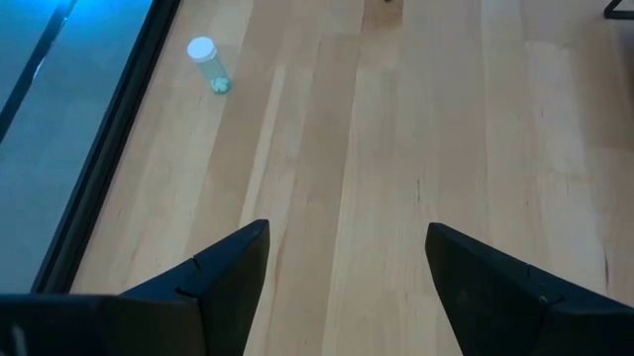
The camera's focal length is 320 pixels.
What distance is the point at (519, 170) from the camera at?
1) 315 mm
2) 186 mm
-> 1
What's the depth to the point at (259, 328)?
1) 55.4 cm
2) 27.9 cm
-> 2
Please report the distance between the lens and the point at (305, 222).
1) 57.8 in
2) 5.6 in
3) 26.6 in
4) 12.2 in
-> 4
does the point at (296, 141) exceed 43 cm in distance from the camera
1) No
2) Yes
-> 1
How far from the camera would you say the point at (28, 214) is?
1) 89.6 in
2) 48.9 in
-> 2
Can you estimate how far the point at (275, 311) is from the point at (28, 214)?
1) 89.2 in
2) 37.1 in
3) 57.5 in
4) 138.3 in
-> 3
